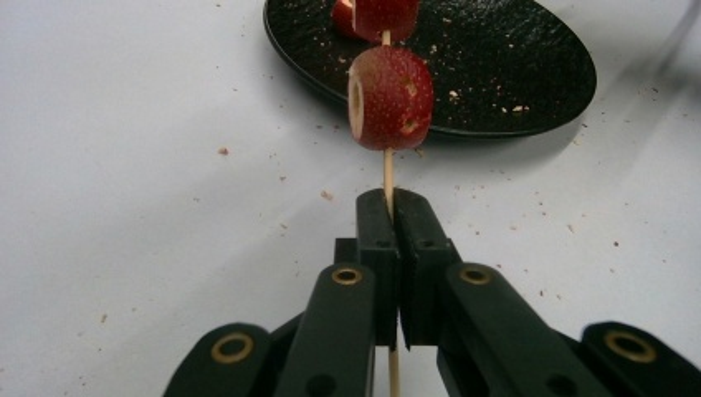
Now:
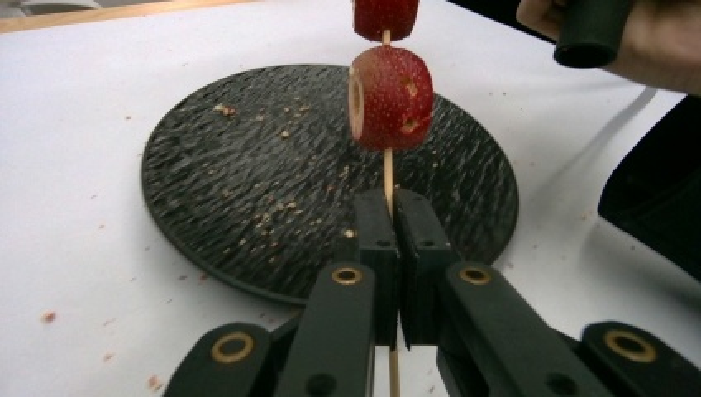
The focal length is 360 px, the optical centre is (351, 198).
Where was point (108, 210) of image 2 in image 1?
[234, 78]
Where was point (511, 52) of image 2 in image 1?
out of view
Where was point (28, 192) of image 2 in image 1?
[160, 63]
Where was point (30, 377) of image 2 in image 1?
[229, 190]
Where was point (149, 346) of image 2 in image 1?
[311, 172]
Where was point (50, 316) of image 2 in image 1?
[223, 151]
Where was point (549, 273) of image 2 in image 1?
[618, 132]
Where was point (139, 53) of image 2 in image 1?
out of view
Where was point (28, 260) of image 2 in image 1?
[186, 113]
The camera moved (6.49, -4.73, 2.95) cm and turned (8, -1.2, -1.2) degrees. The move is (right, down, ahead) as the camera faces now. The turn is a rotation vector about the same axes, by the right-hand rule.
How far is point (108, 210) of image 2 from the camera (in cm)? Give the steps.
In image 1: (234, 78)
Lens distortion: small
With the camera's turn undone = (234, 78) rotated by (-8, 1.2, 1.2) degrees = (248, 130)
Parallax in x = 248 − 108 = 140 px
Pixels from centre = 248 − 351 = -103 px
Depth = (focal length × move right − pixels from centre × move ahead) / parallax = (360 × 6.49 − (-103) × 2.95) / 140 = (2336.4 − (-303.85)) / 140 = 2640.25 / 140 = 18.9 cm
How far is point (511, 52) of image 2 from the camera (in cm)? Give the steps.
In image 1: out of view, so can't triangulate
Estimated depth ≈ 41.8 cm
